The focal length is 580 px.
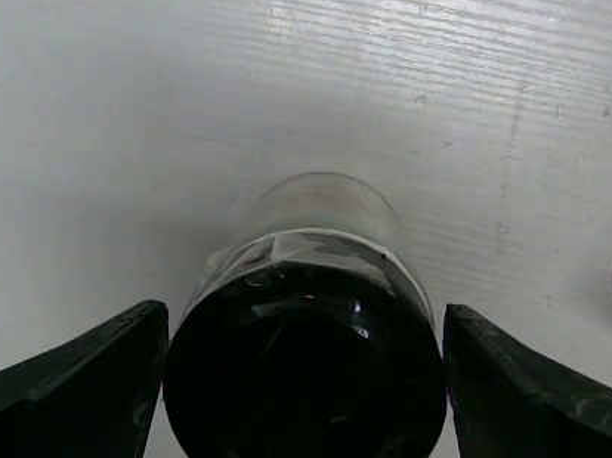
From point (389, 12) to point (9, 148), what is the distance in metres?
0.152

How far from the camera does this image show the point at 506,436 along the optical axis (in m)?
0.094

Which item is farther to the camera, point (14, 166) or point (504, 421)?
point (14, 166)

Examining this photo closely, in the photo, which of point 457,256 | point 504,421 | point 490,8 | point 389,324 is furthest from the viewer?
point 457,256

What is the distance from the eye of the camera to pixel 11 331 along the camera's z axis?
0.245 m

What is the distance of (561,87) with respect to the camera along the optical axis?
209 millimetres

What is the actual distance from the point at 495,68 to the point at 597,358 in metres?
0.125

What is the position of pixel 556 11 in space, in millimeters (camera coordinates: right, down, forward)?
(88, -76, 202)

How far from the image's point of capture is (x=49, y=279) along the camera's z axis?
0.783 feet

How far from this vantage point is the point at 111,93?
0.219 m

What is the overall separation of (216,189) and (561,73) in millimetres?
134

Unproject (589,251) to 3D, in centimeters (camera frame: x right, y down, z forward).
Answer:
(11.1, 0.9, 22.2)

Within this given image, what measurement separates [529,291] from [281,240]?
0.131 m

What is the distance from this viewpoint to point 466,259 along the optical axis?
8.89 inches

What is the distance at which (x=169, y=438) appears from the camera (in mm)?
254

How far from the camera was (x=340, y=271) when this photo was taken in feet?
0.408

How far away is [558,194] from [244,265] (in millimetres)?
142

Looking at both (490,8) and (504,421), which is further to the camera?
(490,8)

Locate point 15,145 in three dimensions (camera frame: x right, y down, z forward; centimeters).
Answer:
(-11.1, -3.2, 22.6)

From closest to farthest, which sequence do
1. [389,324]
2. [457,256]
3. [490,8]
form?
[389,324]
[490,8]
[457,256]

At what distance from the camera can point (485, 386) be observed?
0.350 ft

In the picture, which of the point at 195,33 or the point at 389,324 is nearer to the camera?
the point at 389,324

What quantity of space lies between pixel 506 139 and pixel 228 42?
4.24 inches
